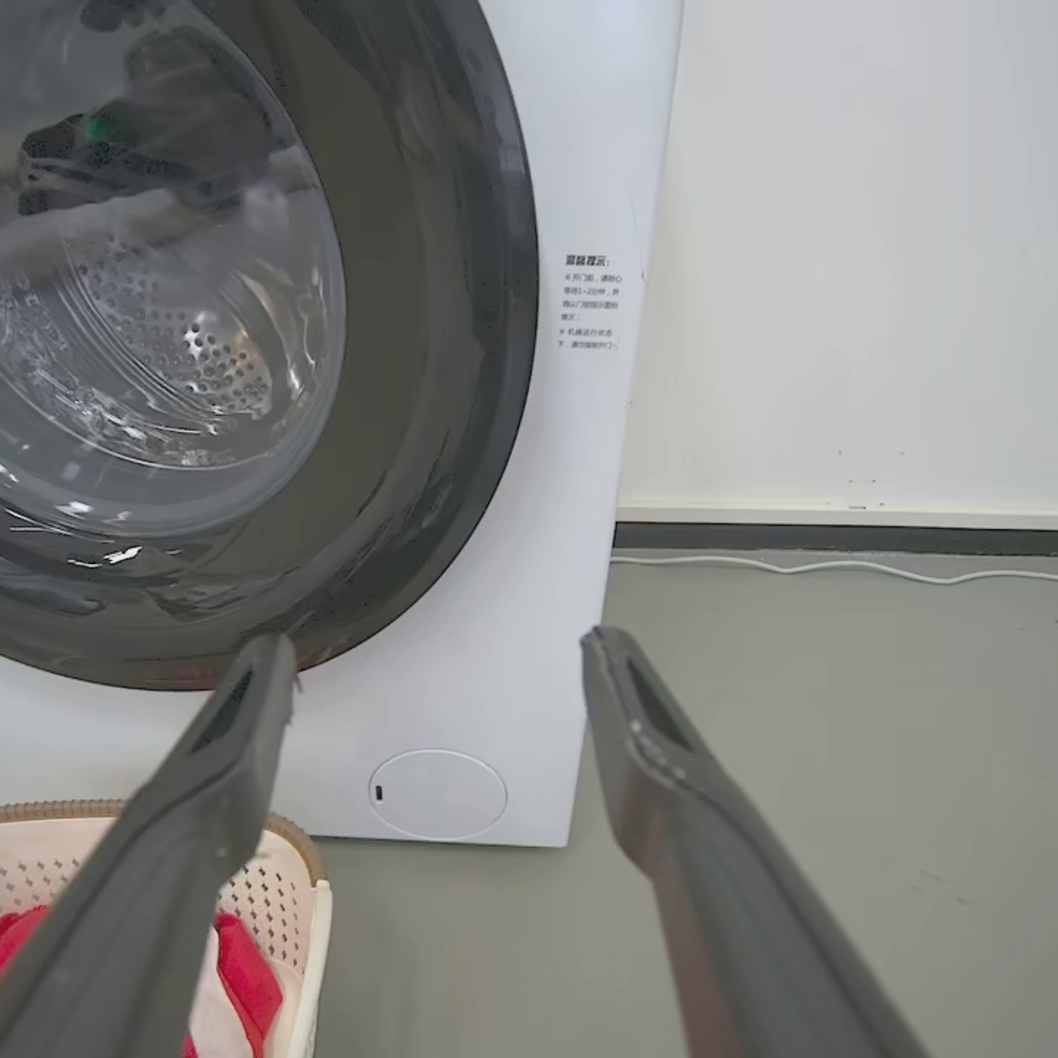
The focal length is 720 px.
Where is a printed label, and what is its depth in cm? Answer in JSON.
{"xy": [594, 288], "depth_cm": 35.3}
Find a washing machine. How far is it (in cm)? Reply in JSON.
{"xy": [130, 288], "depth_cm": 39.8}
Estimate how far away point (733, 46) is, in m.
0.659
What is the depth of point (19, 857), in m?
0.483
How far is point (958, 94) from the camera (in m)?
0.663
